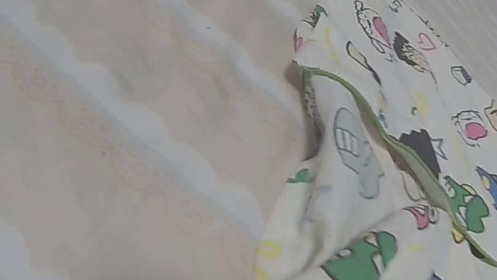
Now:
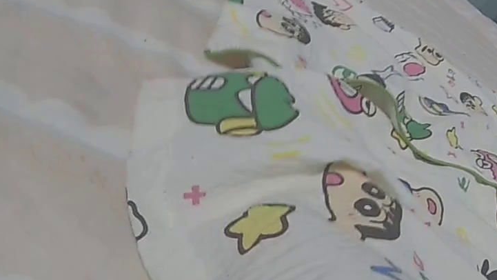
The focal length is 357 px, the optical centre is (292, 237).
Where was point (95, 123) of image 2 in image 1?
[127, 97]
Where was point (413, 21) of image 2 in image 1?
[495, 79]
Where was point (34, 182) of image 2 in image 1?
[49, 138]
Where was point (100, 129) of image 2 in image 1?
[130, 105]
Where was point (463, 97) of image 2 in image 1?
out of view
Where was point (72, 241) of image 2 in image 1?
[63, 205]
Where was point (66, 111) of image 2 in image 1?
[104, 78]
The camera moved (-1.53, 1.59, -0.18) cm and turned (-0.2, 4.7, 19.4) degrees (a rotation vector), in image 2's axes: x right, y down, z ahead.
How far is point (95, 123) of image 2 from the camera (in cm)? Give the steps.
In image 1: (127, 97)
Lens distortion: too large to triangulate
Estimated depth ≈ 13.3 cm
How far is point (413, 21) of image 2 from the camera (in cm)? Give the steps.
In image 1: (495, 79)
Lens distortion: too large to triangulate
Estimated depth ≈ 45.9 cm
